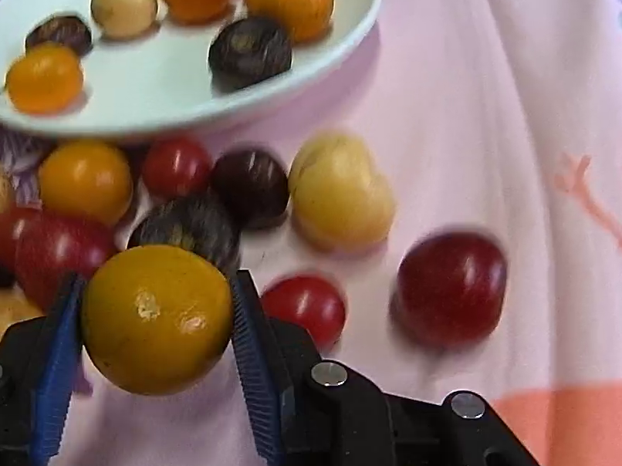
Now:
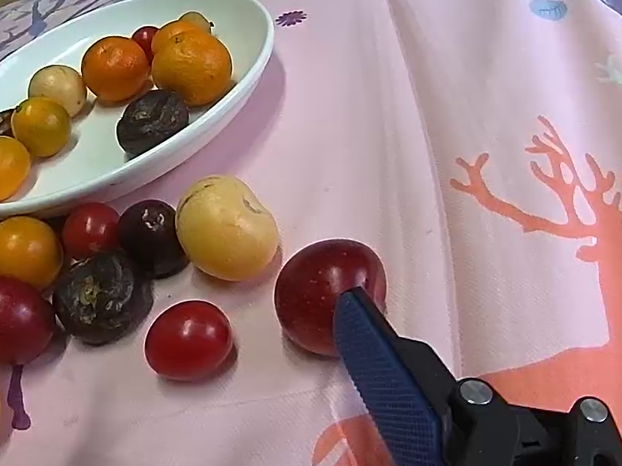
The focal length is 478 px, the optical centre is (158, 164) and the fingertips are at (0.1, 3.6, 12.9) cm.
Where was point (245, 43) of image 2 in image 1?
out of view
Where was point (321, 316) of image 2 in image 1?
[454, 309]
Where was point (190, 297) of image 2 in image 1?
[296, 263]
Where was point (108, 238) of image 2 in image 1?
[199, 181]
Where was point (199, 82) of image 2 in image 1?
[303, 17]
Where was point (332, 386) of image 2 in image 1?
[438, 378]
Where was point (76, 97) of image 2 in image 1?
[147, 12]
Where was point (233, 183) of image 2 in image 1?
[358, 144]
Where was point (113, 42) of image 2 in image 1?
out of view
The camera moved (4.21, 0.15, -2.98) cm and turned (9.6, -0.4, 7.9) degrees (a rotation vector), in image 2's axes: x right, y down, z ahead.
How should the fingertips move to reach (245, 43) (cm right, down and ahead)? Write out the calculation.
In image 1: out of view, so can't triangulate
Depth ≈ 30.2 cm
Right of the camera ≈ 5.7 cm
Down from the camera ≈ -7.9 cm
Offset = (right, down, depth) − fingertips = (5.7, -7.9, 30.2) − (0.1, 3.6, 12.9) = (5.6, -11.5, 17.3) cm
Would closing now pinch that exact spot? no
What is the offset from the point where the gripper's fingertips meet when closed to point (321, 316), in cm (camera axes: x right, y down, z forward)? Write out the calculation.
In image 1: (454, 309)
Lens distortion: too large to triangulate
Depth ≈ 13.7 cm
Right of the camera ≈ 5.0 cm
Down from the camera ≈ 4.7 cm
Offset = (right, down, depth) − fingertips = (5.0, 4.7, 13.7) − (0.1, 3.6, 12.9) = (4.9, 1.1, 0.8) cm
Would closing now pinch that exact spot? maybe
